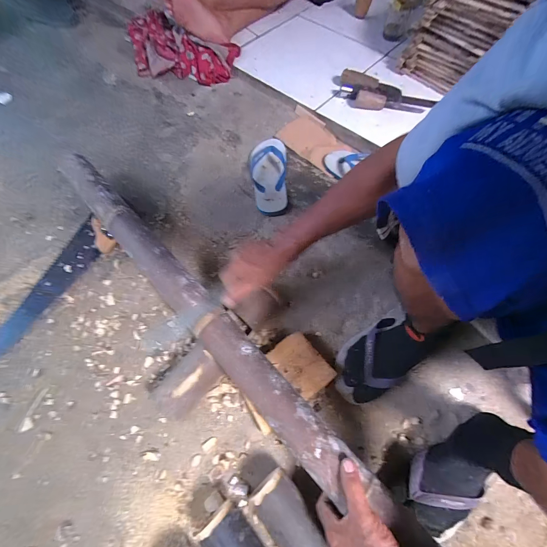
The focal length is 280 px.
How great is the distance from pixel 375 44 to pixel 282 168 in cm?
60.2

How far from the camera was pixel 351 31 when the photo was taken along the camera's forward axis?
966mm

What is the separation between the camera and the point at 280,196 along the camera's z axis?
2.413 feet

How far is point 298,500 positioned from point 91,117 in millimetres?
1115

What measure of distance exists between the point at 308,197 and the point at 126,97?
68.7 centimetres

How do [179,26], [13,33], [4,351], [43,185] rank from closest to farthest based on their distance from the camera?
[4,351]
[43,185]
[179,26]
[13,33]

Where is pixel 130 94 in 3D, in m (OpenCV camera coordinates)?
(-0.463, -0.581, 0.907)

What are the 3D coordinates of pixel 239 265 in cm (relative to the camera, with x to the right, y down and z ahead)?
(-5.9, -1.4, 48.1)

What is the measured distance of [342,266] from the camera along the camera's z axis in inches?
26.57

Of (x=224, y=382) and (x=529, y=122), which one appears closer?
(x=529, y=122)

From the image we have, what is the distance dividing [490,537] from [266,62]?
1.29 m

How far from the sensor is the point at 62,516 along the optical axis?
46.4 cm

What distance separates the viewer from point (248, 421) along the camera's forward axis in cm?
52.8

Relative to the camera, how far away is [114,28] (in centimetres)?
102.9

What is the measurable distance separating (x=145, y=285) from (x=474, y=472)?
2.330ft

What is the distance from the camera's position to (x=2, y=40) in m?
0.99

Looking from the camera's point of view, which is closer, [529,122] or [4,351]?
[529,122]

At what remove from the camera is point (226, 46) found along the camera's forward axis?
898mm

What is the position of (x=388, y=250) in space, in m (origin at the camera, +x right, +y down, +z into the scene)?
(0.282, -0.056, 0.685)

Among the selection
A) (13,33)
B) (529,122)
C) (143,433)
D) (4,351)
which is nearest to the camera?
(529,122)

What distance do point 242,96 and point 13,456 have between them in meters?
1.04

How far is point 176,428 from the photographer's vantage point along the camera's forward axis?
20.57 inches

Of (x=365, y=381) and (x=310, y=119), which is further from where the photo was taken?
(x=310, y=119)
